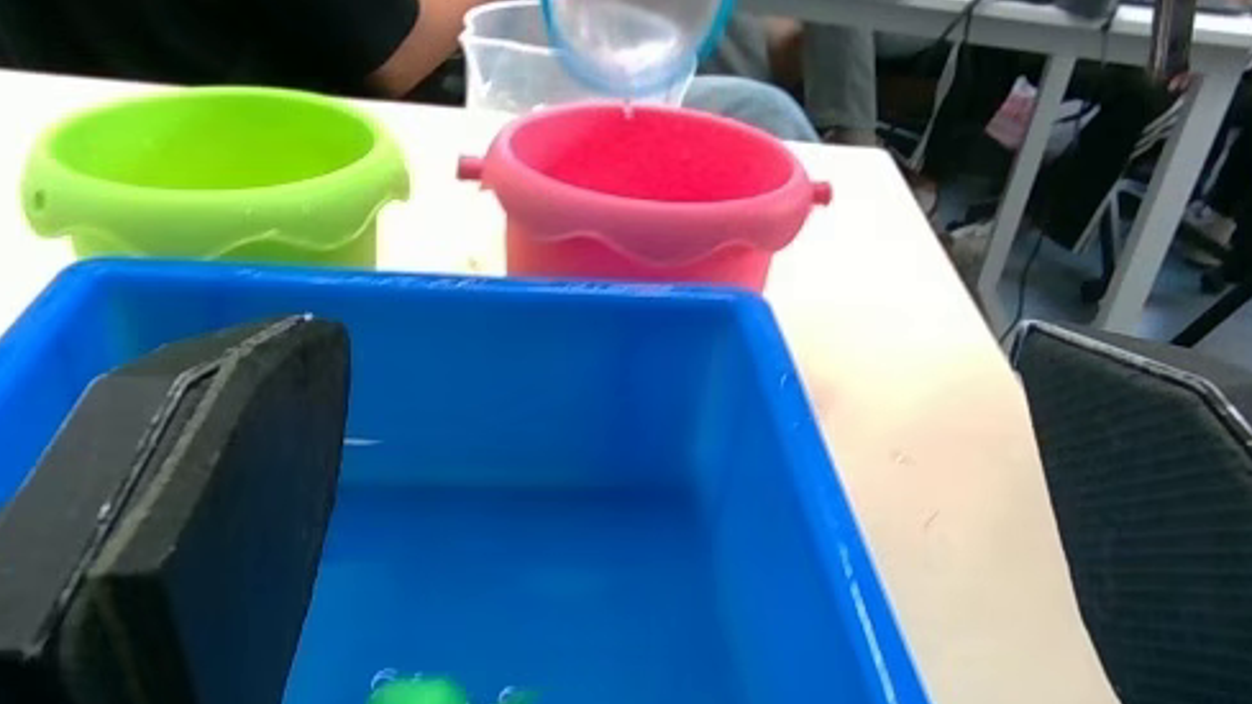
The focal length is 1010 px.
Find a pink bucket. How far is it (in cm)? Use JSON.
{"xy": [700, 211], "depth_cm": 32.3}
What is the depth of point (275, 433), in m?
0.075
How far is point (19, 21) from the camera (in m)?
0.867
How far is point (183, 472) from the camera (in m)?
0.063
